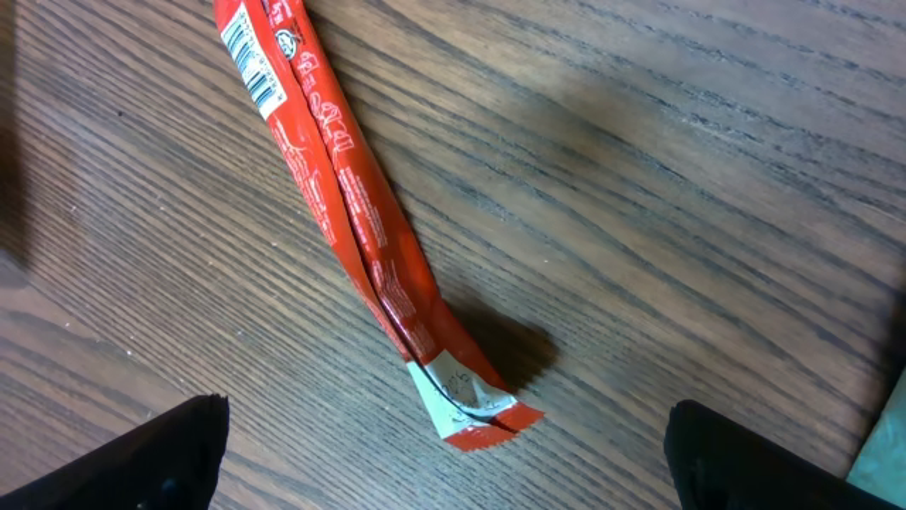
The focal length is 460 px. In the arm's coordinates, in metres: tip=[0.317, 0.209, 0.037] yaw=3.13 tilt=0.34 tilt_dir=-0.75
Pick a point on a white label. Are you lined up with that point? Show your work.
White label: pixel (463, 401)
Where the gripper would land: (477, 361)
Offset right in the picture ≈ -0.003 m
Offset up in the picture ≈ -0.008 m
Picture right, in the arm's axes = (cos(yaw), sin(yaw)) = (cos(3.13), sin(3.13)) = (-1.000, 0.012)
Picture up, in the arm's axes = (-sin(yaw), cos(yaw)) = (-0.012, -1.000)
Move = offset right · picture right + offset up · picture up = -0.003 · (-1.000, 0.012) + (-0.008) · (-0.012, -1.000) = (0.003, 0.008) m
Goal = tip + move = (0.317, 0.209) + (0.003, 0.008) = (0.320, 0.217) m
Length of the move = √(0.003² + 0.008²) = 0.009 m
Lined up (within 0.02 m)? 0.009 < 0.02, so yes
